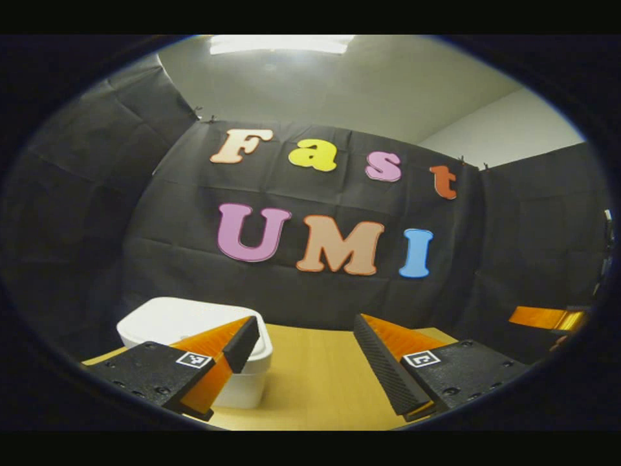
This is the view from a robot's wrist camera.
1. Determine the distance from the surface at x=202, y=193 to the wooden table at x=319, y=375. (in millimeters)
I'd say 988 millimeters.
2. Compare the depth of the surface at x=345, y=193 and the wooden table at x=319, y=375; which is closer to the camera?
It looks like the wooden table at x=319, y=375 is nearer.
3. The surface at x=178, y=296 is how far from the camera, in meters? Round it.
Somewhere near 0.74 meters.
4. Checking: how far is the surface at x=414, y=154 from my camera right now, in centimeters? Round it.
Maybe 91 centimeters.
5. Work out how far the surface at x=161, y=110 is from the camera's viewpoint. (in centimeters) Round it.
Estimated at 70 centimeters.
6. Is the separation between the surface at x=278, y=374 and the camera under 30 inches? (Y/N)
Y
